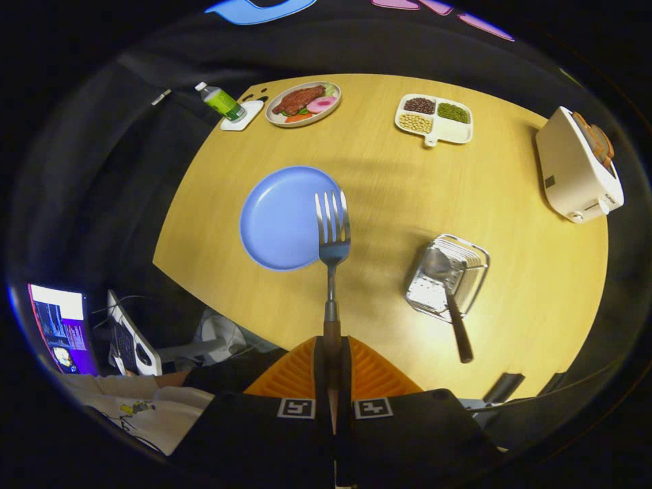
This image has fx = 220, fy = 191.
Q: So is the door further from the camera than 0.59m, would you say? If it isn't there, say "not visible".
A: not visible
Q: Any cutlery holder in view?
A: yes
